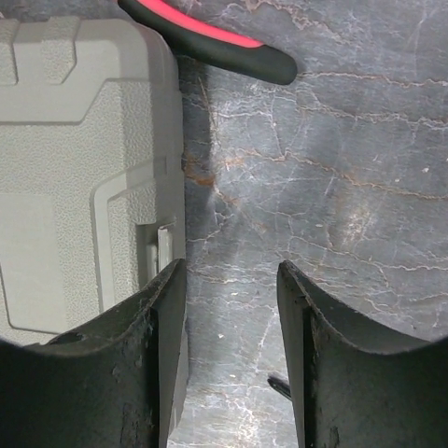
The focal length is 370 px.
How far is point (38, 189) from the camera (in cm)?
15.0
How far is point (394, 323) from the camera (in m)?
0.184
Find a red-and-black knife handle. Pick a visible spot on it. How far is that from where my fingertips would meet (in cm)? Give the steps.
Where the fingertips would meet: pixel (230, 268), depth ≈ 14.9 cm
Red-and-black knife handle: pixel (228, 50), depth ≈ 15.1 cm
Ahead = object depth - fingertip depth = 15.1 - 14.9 = 0.2 cm
Right of the fingertips ≈ -0.1 cm
Down from the fingertips ≈ -9.0 cm
Distance = √(ahead² + right² + down²) = √(0.2² + (-0.1)² + (-9.0)²) = 9.0 cm
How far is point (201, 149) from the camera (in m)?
0.181
